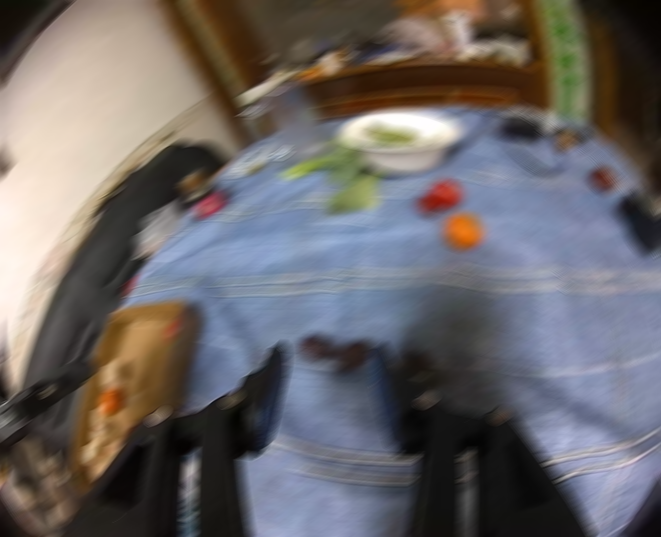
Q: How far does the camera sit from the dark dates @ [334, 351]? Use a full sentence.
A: The picture puts the dark dates @ [334, 351] at a depth of 191 mm.
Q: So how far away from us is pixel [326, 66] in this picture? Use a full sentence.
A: The camera is separated from pixel [326, 66] by 683 mm.
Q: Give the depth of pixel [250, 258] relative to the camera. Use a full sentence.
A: Pixel [250, 258] appears at a camera distance of 299 mm.
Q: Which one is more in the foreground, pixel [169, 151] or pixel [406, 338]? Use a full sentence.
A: Between pixel [169, 151] and pixel [406, 338], the lens is nearest to pixel [406, 338].
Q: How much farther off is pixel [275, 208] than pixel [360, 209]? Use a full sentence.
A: Relative to the camera, pixel [275, 208] is deeper than pixel [360, 209] by 74 mm.
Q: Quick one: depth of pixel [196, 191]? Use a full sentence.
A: Pixel [196, 191] appears at a camera distance of 382 mm.
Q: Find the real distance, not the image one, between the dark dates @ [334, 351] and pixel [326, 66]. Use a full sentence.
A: Pixel [326, 66] lies at a distance from the dark dates @ [334, 351] of about 994 mm.
